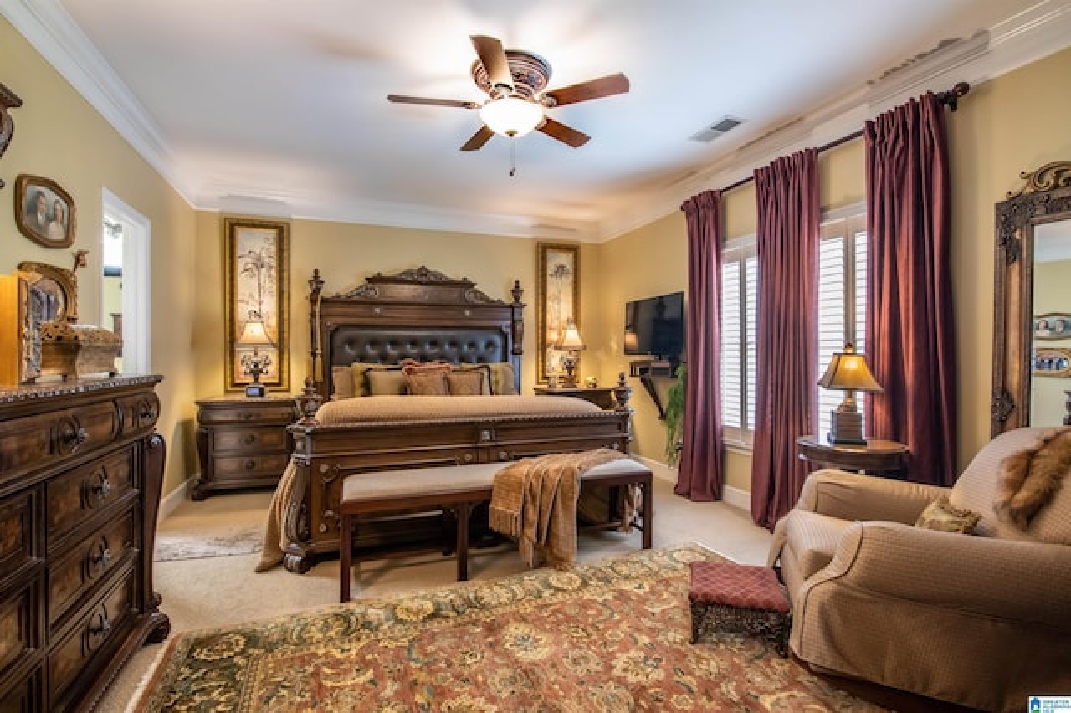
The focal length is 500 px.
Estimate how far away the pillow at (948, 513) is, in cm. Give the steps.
Endpoints: (922, 510), (974, 533)
True span ≈ 22.9 cm
Span in pixels = √((974 − 922)² + (533 − 510)²) = 57 px
Distance from the camera = focal length × true span / span in pixels = 500 × 22.9 / 57 = 200.9 cm
